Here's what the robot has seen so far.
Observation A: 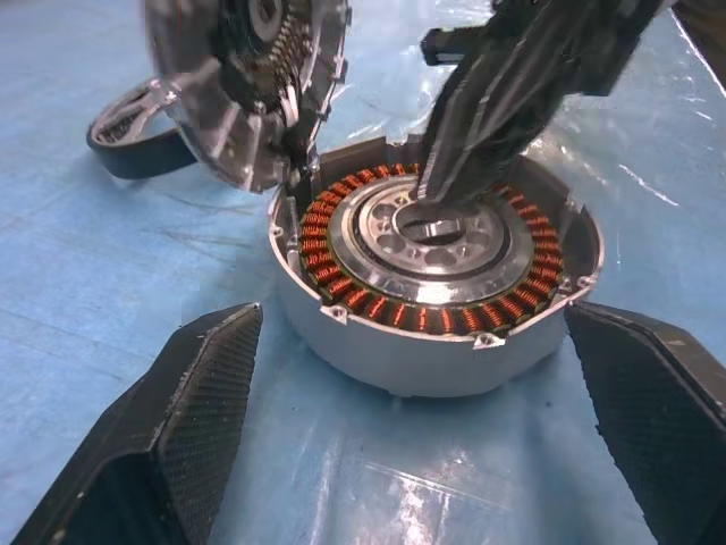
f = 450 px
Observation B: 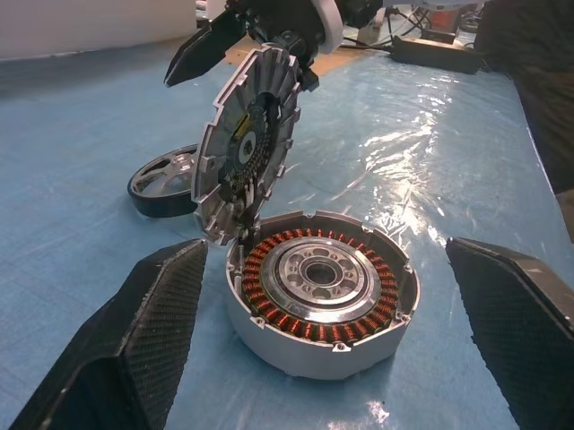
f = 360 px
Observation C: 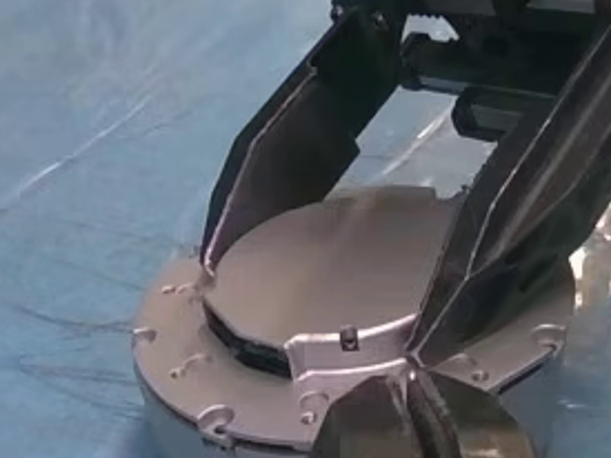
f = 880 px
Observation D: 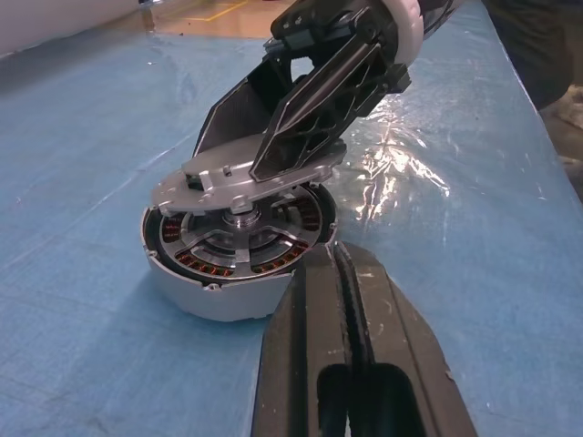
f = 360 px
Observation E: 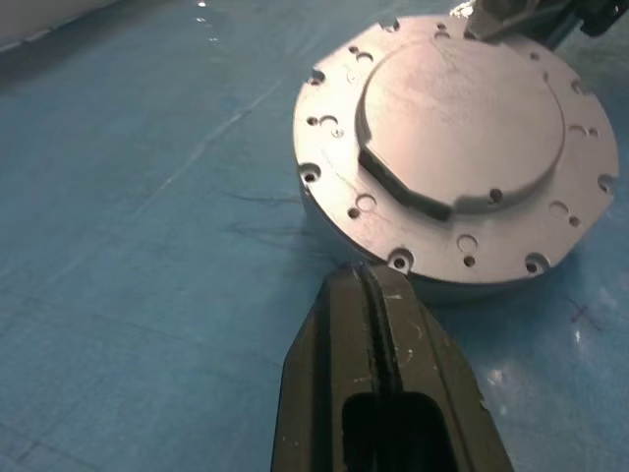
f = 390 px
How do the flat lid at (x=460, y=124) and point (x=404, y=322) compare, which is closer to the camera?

Point (x=404, y=322)

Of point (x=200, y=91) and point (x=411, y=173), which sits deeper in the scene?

Point (x=200, y=91)

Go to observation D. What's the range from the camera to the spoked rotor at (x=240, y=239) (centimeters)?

15.3 centimetres

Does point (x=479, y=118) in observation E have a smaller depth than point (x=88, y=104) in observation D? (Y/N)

Y

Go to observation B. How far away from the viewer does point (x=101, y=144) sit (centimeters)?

32.2 centimetres

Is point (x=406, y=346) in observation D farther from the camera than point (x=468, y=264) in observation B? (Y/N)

N

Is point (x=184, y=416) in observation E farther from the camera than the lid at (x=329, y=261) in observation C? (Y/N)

N

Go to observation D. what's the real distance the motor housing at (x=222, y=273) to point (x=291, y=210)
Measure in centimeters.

4.6 centimetres

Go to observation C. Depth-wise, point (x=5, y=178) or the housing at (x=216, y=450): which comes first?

The housing at (x=216, y=450)

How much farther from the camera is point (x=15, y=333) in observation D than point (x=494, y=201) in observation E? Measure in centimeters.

6.0 centimetres

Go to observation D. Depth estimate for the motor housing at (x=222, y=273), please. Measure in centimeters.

14.6 centimetres

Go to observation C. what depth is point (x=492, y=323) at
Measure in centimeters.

16.1 centimetres

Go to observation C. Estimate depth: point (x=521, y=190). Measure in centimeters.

15.7 centimetres

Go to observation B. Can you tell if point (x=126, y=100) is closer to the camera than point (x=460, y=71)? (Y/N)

Y

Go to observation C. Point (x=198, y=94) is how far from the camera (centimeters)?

36.1 centimetres

